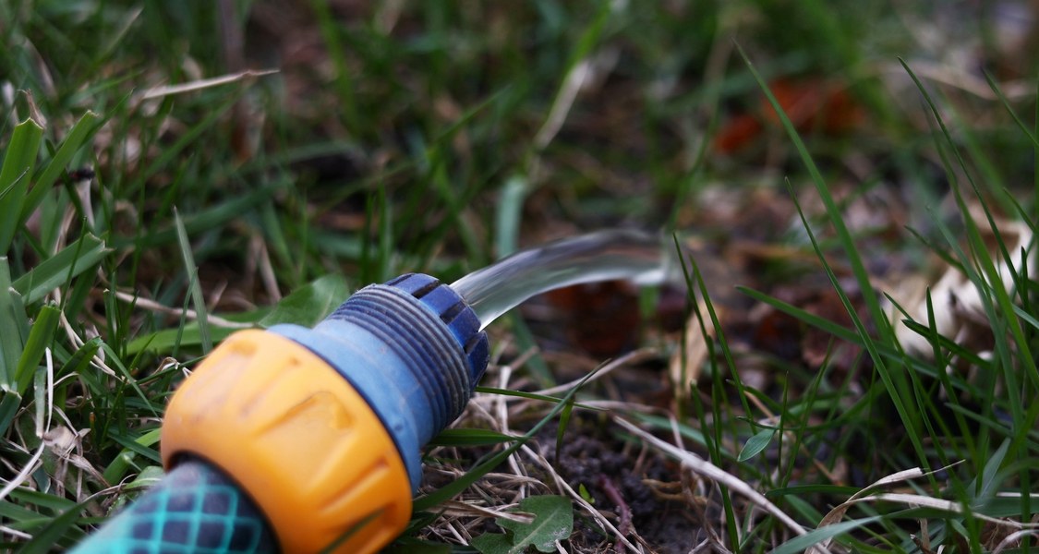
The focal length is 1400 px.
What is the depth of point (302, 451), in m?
0.190
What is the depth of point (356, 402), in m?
0.195
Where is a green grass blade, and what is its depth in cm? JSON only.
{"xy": [193, 283], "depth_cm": 23.8}
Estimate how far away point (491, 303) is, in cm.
24.5
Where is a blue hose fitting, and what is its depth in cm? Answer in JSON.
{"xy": [404, 356], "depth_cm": 20.3}
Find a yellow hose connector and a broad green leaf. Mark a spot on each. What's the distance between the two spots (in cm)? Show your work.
Yellow hose connector: pixel (293, 444), depth: about 19.0 cm
Broad green leaf: pixel (60, 268), depth: about 23.9 cm
Offset in the image plane: about 5.3 cm
Depth offset = 23.9 - 19.0 = 4.9 cm
Distance = sqrt(offset in the image plane^2 + depth offset^2) = sqrt(5.3^2 + 4.9^2) = 7.2 cm
